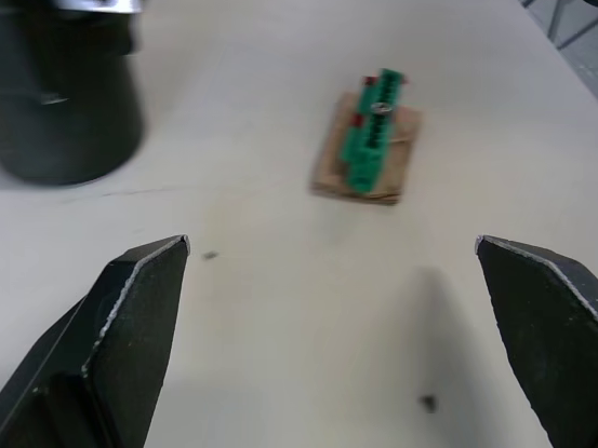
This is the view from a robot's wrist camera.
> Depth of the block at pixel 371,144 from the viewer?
Approx. 12.3cm
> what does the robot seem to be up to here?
probably reaching for the small green object
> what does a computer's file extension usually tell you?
it usually tells you what type of file it is, like .txt for plain text.
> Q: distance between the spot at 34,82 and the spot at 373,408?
Approx. 10.1cm
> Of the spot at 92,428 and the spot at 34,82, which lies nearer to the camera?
The spot at 92,428
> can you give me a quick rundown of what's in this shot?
a pale tabletop fills most of the view, with two dark gripper fingers coming in from the lower corners. near the top there's a small green piece with red bits resting on a flat brown square. a dark, rounded object sits at the upper left, and the background is a bit blurry.
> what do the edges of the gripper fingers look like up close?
worn, with pale speckles
